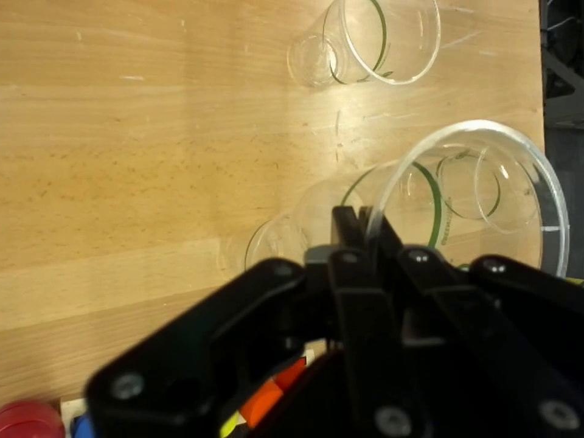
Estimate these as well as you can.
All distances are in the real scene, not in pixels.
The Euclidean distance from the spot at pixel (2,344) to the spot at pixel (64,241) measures 0.081 metres.
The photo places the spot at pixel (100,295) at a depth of 0.340 metres.
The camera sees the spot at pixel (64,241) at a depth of 0.330 metres.
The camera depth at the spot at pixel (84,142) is 0.335 metres.
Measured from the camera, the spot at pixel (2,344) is 0.313 metres away.
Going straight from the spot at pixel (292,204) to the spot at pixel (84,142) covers 0.178 metres.
